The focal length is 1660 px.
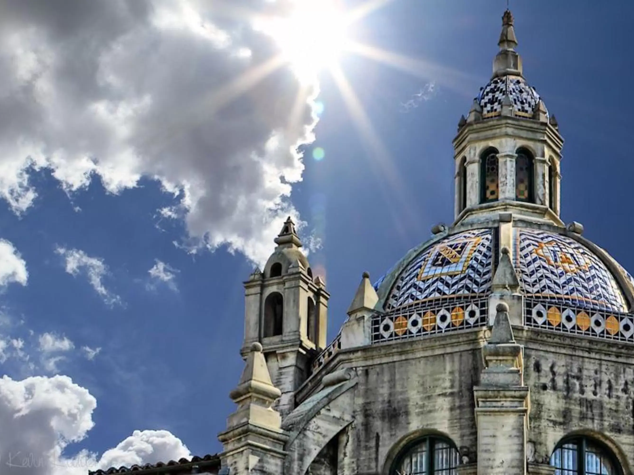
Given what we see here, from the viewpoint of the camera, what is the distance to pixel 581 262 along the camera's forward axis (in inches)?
1555

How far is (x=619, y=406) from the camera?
36.7 meters

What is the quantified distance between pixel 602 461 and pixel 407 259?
7.26 m

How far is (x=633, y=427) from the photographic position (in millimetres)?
36463

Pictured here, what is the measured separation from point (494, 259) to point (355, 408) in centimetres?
497

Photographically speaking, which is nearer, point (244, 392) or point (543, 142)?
point (244, 392)

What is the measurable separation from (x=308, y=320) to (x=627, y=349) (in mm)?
8907

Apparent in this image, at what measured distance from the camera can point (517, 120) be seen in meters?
43.5

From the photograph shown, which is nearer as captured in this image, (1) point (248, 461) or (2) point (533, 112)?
(1) point (248, 461)

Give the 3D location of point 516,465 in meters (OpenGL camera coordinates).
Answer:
(4.03, -4.61, -33.45)

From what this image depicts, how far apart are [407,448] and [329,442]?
1.76m

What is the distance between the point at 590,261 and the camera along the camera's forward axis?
39778mm

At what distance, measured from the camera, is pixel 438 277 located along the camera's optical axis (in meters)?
39.1

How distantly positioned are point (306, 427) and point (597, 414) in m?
6.41

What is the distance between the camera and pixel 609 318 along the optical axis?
3759 cm

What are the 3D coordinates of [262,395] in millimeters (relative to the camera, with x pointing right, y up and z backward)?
(-1191, -3432, -36038)

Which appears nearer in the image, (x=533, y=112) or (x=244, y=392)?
(x=244, y=392)

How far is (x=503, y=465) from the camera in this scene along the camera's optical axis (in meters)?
33.5

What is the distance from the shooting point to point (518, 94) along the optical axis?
146ft

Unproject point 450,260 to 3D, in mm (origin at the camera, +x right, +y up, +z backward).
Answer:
(3194, -543, -39515)

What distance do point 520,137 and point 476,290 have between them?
6.68m
